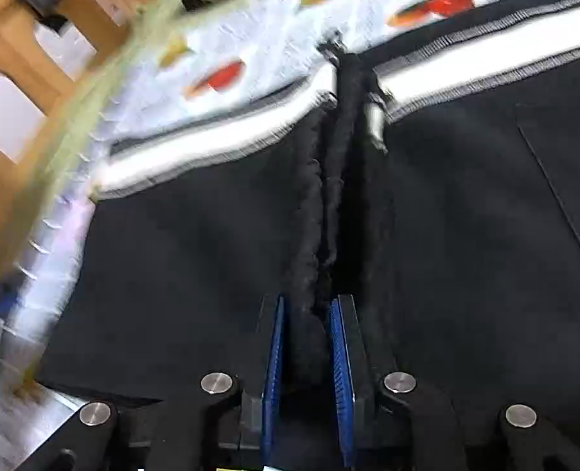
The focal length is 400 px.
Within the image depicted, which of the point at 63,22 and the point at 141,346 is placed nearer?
the point at 141,346

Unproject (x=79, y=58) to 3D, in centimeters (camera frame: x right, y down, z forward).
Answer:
(-51.5, -41.4, 79.1)

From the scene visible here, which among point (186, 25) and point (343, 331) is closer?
point (343, 331)

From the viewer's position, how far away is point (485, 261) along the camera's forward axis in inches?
6.25

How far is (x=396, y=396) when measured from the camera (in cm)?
7.3

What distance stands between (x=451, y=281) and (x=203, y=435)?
0.435ft

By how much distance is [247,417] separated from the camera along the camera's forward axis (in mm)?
71

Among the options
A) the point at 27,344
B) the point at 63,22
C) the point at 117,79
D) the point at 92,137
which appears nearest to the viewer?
the point at 27,344

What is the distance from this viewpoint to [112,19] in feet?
2.77

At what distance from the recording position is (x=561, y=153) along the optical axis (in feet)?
0.51

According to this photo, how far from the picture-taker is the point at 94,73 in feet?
2.60

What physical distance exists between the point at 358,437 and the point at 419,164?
16.8 centimetres

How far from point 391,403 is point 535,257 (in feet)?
0.37

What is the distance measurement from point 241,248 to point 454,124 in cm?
14.5

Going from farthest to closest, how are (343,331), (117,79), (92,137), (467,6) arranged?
(117,79) → (92,137) → (467,6) → (343,331)

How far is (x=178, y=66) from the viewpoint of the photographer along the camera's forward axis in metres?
0.51

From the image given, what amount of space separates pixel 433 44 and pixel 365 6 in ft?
0.51

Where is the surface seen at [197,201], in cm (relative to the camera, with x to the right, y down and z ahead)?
(-6.5, -2.3, 27.3)

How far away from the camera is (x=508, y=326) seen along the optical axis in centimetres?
14.0

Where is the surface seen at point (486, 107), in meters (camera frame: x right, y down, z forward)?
(0.112, -0.072, 0.198)

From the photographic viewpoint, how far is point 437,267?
171 millimetres

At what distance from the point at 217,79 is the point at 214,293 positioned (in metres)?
0.29
